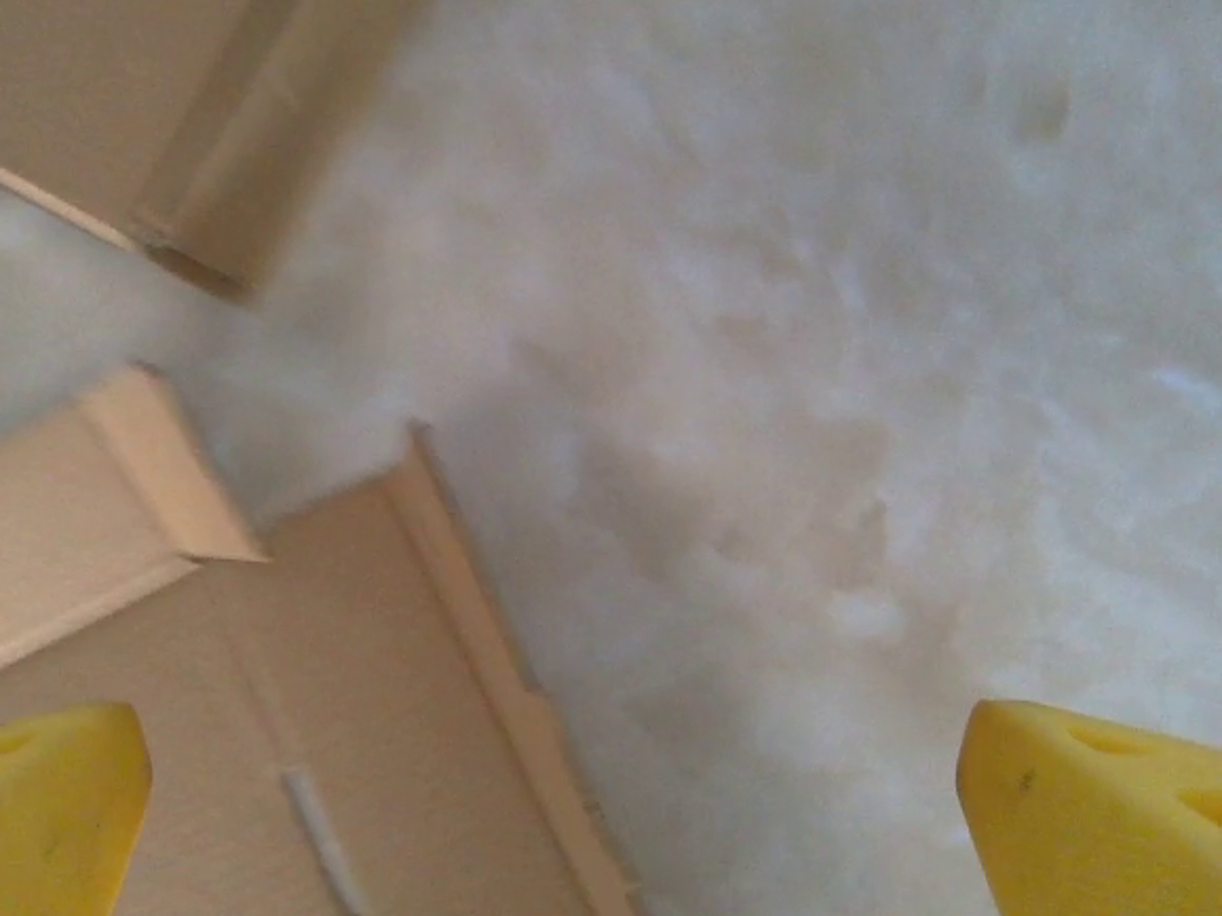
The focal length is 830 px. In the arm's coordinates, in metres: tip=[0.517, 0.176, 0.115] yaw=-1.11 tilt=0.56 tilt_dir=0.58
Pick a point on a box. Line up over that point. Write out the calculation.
Box: at (364, 769)
Going straight down, the gripper lands at: (583, 627)
Offset right in the image ≈ -0.053 m
Offset up in the image ≈ -0.034 m
Image right, in the arm's axes = (cos(yaw), sin(yaw)) = (cos(-1.11), sin(-1.11)) = (0.445, -0.896)
Image up, in the arm's axes = (-sin(yaw), cos(yaw)) = (0.896, 0.445)
Move = offset right × image right + offset up × image up = -0.053 × (0.445, -0.896) + (-0.034) × (0.896, 0.445) = (-0.054, 0.032) m
New position = tip + move = (0.517, 0.176) + (-0.054, 0.032) = (0.463, 0.208) m
Length of the move = √((-0.054)² + 0.032²) = 0.063 m
Lined up before moving (within 0.02 m)? 0.063 ≥ 0.02, so no
